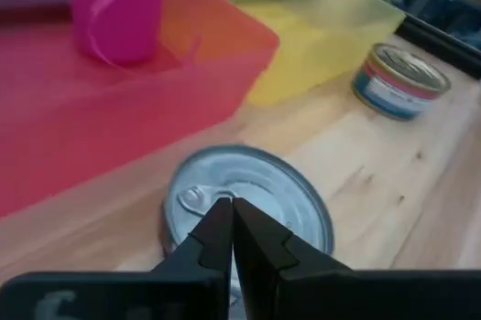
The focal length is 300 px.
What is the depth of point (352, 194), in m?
0.224
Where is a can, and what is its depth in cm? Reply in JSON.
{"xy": [399, 83], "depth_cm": 29.2}
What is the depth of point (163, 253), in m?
0.157
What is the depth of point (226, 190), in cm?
14.8
